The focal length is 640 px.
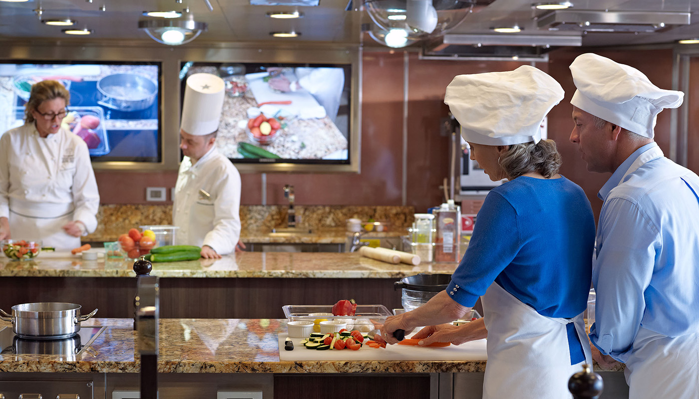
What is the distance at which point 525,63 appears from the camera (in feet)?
19.1

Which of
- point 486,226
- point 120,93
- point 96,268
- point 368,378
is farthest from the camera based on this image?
point 120,93

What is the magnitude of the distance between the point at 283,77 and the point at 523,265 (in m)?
4.23

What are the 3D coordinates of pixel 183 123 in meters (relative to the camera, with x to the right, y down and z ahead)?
(-0.99, -0.45, 3.83)

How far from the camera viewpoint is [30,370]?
1760 mm

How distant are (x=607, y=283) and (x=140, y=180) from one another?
4.67 metres

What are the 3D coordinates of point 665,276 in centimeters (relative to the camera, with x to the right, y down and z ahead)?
(79, 19, 161)

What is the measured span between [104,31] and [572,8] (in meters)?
3.48

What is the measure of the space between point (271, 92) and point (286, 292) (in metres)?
2.66

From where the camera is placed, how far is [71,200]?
4250mm

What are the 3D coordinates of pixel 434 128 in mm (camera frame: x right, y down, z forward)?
(759, -630, 5723)

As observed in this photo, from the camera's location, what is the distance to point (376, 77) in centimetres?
567

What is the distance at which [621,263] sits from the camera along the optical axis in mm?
1585

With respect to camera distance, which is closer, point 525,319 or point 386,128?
point 525,319

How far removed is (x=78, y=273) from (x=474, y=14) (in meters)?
2.89

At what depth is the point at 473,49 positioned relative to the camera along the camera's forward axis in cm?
486

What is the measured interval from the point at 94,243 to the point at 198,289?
7.25ft

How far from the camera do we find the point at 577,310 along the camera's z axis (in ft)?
5.46

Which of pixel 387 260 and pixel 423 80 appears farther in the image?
pixel 423 80

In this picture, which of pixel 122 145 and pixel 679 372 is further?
pixel 122 145

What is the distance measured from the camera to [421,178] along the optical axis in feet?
18.9

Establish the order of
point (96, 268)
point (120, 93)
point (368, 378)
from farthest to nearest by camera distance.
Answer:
point (120, 93)
point (96, 268)
point (368, 378)

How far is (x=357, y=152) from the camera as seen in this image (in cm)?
562
